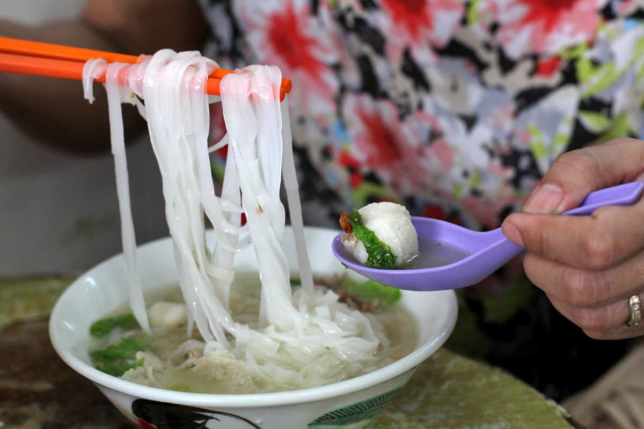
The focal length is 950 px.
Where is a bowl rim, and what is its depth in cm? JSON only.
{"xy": [254, 397], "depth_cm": 43.3}
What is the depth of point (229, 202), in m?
0.520
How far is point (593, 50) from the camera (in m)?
0.619
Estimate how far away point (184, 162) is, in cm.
51.4
